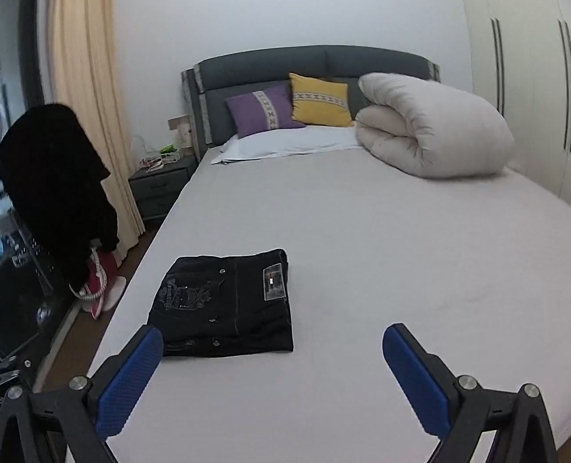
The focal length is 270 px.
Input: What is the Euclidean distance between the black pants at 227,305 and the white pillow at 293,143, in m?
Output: Roughly 1.216 m in a straight line.
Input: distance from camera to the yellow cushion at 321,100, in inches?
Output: Its depth is about 65.5 in.
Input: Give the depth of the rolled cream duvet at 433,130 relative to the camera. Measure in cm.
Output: It's 87.1 cm away.
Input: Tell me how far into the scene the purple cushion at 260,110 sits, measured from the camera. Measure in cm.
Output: Roughly 167.8 cm from the viewpoint.
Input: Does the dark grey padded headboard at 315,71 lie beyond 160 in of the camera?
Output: no
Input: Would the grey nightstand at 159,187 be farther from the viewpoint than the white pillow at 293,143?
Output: yes
